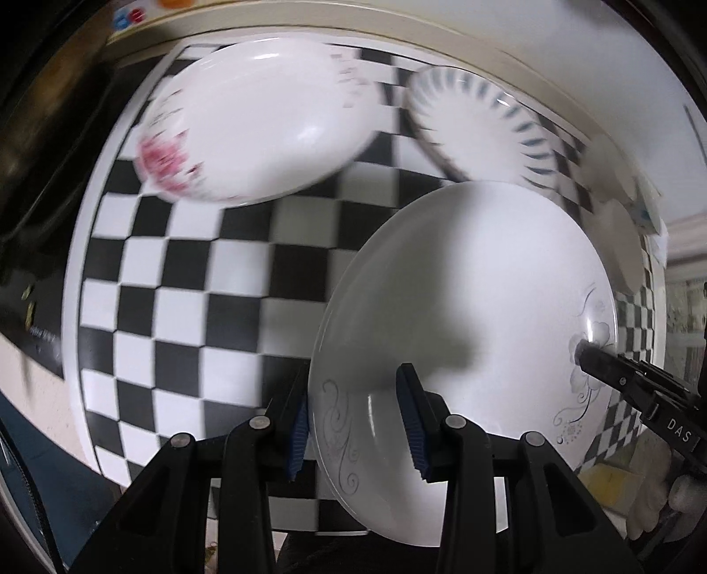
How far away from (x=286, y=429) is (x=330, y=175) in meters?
0.196

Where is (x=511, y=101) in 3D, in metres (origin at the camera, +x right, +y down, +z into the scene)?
(0.215, -0.277, 0.247)

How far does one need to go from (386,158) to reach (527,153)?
0.618 feet

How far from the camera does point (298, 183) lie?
20.2cm

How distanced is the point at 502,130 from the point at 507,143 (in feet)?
0.073

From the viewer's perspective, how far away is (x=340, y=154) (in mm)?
209

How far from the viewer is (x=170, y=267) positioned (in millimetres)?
181

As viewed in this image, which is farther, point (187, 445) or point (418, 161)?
point (418, 161)

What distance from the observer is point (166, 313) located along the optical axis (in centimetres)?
17.8

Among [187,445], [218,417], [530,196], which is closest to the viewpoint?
[187,445]

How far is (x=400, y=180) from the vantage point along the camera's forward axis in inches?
8.49

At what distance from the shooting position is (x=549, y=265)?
136mm

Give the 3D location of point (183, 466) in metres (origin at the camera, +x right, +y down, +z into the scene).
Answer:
(-0.047, 0.045, 0.053)

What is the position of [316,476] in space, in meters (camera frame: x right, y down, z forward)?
(-0.031, 0.137, 0.180)

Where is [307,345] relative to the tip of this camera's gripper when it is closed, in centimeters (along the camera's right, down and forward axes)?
(-3.5, -0.4, 6.1)

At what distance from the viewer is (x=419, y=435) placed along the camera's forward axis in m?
0.078

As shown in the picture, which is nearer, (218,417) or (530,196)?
(530,196)

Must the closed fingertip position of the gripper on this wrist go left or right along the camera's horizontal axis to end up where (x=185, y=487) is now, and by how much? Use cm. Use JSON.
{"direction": "left", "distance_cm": 4.4}

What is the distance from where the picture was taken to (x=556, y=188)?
247 mm

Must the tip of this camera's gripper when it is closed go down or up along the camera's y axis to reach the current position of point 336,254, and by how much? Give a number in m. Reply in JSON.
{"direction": "up", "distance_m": 0.071}

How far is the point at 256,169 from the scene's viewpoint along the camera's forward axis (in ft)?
0.658

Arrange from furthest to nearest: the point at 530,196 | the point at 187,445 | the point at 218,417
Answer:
the point at 218,417
the point at 530,196
the point at 187,445

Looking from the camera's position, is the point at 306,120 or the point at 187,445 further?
the point at 306,120

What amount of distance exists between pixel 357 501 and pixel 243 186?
23.2 centimetres

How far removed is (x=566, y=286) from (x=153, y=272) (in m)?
0.312

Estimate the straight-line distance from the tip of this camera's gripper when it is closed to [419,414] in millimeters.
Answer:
53

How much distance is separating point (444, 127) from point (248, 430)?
29.2 centimetres
